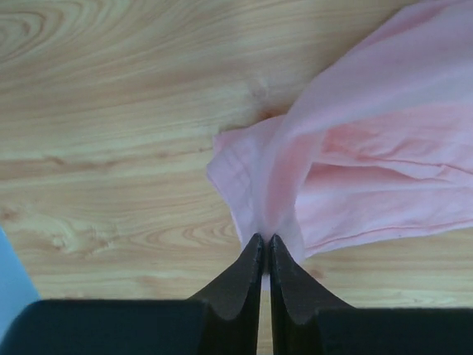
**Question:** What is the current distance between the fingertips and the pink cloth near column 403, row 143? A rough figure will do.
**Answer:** 14 centimeters

